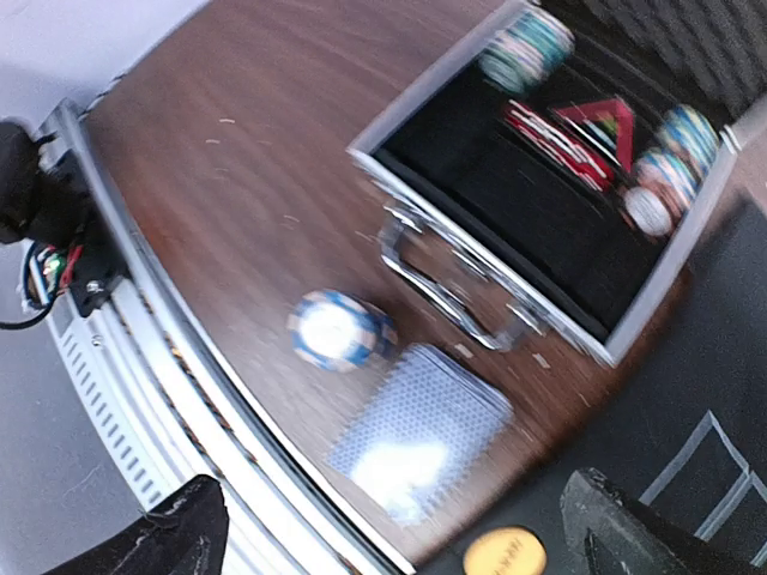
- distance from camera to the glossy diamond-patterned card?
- 21.5 cm
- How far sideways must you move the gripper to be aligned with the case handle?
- Right by 0.7 cm
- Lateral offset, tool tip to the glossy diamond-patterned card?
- Right by 2.4 cm
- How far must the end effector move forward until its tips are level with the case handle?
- 18.2 cm
